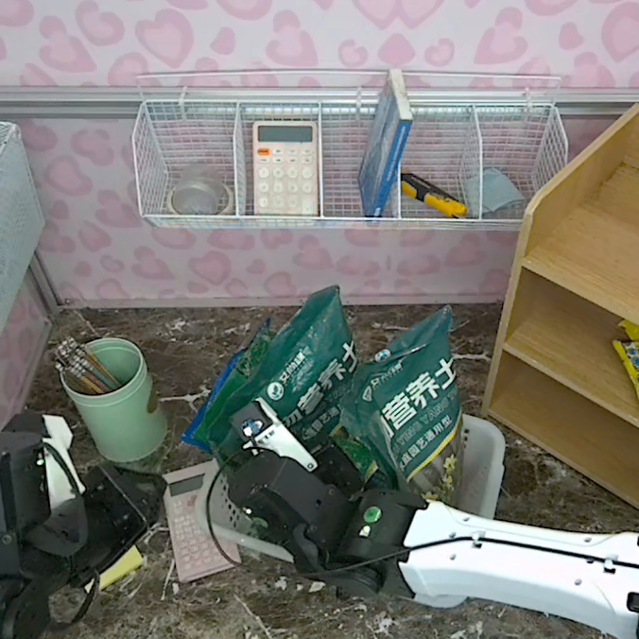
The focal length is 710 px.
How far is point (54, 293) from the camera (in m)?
1.25
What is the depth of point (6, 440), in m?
0.50
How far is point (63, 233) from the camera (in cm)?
116.9
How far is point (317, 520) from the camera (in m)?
0.60
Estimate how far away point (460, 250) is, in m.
1.19
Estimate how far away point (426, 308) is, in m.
1.22
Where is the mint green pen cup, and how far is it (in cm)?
(129, 423), 97.4 cm
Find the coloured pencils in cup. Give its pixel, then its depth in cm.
(87, 371), 93.1 cm
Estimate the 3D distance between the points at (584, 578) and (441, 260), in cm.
79.8
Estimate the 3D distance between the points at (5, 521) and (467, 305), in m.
0.90
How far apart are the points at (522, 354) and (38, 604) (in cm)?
66.4
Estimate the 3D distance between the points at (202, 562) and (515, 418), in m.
0.49
